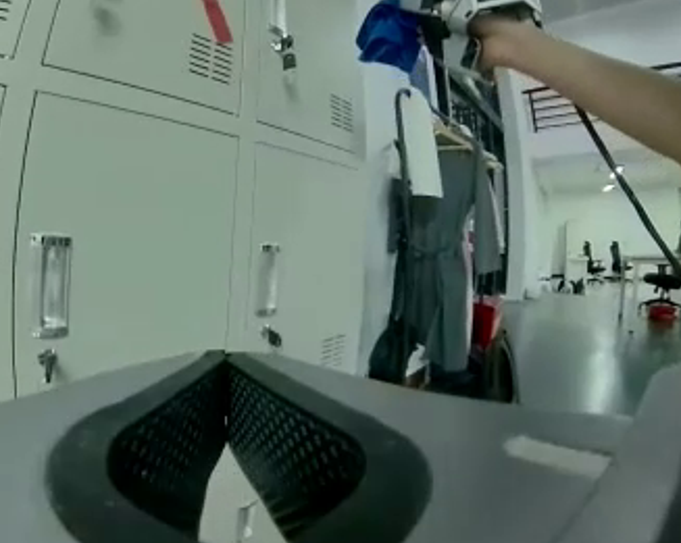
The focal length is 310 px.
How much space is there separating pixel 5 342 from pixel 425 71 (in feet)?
7.693

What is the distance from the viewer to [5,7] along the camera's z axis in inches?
4.47

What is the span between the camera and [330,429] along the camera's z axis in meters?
0.077

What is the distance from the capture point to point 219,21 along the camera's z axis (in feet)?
1.062

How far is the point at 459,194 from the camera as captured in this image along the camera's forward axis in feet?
4.240

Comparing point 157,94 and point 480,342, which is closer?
point 157,94

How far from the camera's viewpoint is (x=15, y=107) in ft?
0.511

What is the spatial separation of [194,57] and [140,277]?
0.944ft

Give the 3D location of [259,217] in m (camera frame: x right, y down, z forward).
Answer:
(-0.110, -0.074, 0.424)

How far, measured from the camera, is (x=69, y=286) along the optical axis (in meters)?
0.234

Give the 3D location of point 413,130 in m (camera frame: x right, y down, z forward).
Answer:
(0.301, -0.520, 1.172)

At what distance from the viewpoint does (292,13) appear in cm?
43.3

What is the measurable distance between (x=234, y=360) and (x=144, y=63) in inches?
13.82

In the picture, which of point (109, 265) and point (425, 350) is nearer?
point (109, 265)

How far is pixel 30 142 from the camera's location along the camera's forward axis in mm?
176

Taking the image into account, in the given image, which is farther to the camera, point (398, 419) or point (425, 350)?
point (425, 350)

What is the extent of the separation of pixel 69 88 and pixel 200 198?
199mm

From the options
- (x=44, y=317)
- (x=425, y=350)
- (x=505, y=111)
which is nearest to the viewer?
(x=44, y=317)

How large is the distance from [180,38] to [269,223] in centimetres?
28.4

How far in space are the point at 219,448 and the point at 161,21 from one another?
1.402 feet

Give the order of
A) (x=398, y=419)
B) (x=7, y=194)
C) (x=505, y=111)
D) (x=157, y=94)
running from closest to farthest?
(x=398, y=419)
(x=7, y=194)
(x=157, y=94)
(x=505, y=111)

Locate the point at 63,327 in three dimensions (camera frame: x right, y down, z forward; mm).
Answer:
(-263, 72, 234)

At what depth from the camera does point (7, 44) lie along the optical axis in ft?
0.426
